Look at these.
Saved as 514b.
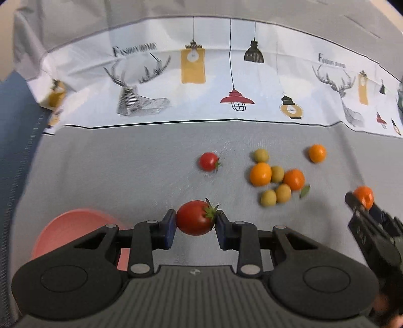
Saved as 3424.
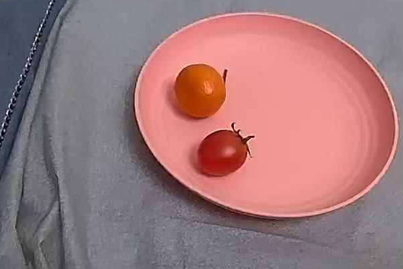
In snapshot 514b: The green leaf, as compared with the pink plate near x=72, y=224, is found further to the right in the image.
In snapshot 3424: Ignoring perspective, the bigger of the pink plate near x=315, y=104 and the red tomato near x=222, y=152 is the pink plate.
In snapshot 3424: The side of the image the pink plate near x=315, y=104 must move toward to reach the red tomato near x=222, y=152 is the left.
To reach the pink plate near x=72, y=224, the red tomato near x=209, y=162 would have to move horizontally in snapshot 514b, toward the left.
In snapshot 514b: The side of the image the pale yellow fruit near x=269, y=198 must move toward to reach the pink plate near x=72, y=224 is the left.
